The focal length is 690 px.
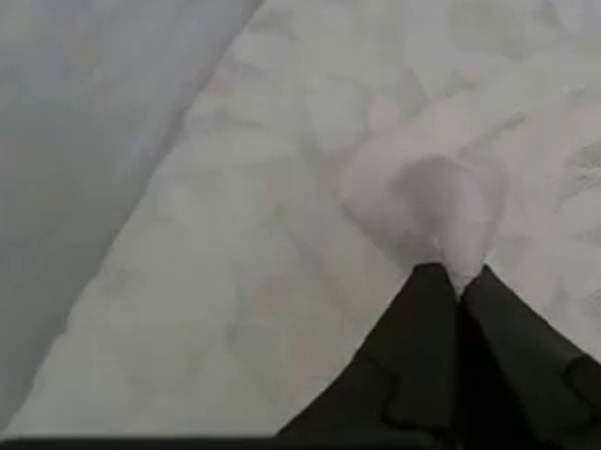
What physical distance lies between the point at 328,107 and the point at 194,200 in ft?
0.122

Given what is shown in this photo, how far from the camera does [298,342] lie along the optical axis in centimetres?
15.3

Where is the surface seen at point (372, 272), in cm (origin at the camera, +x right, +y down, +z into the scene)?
(1.7, 1.1, 15.5)

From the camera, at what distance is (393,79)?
0.528 ft

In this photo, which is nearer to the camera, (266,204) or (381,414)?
(381,414)

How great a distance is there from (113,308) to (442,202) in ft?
0.245

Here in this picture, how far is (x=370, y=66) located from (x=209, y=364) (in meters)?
0.077

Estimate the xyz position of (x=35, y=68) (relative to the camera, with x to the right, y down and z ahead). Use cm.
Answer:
(-5.9, -3.6, 16.1)

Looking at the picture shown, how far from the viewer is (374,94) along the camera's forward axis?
0.525 ft

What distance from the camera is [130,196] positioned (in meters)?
0.162

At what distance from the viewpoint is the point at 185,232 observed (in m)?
0.155

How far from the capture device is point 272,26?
16.5cm

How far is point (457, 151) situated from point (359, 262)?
34 mm

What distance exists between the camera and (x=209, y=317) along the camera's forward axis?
0.153 meters

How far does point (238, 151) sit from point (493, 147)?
60mm

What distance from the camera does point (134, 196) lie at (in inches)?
6.40

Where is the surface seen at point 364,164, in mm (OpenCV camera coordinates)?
(15, -14, 156)

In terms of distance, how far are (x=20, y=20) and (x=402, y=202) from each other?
96 millimetres

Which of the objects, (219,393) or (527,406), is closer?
(527,406)

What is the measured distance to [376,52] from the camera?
6.38 inches
